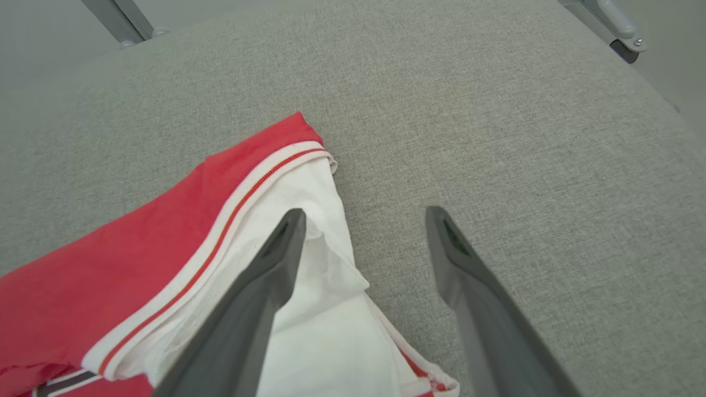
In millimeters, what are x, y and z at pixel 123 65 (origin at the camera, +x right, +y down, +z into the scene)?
(-217, -125, 275)

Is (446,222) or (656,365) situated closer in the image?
(446,222)

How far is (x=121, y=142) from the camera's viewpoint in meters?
0.22

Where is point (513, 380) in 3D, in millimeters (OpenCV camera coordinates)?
(31, 35, 58)

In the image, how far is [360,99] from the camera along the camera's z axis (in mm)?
215

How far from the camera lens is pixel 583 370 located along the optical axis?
0.14m

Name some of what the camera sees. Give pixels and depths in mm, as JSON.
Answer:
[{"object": "white sleeve", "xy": [330, 316], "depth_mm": 133}]

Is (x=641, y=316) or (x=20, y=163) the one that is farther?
(x=20, y=163)

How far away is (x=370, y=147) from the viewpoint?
195mm

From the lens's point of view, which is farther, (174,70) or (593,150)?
(174,70)

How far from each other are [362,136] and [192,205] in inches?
4.39

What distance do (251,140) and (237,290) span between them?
0.12 m

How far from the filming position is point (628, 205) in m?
0.17

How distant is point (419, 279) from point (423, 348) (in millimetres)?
32

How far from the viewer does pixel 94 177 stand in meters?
0.21

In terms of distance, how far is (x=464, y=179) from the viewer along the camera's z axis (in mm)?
180

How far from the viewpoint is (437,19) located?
0.25 m

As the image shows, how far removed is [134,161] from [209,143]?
0.183ft
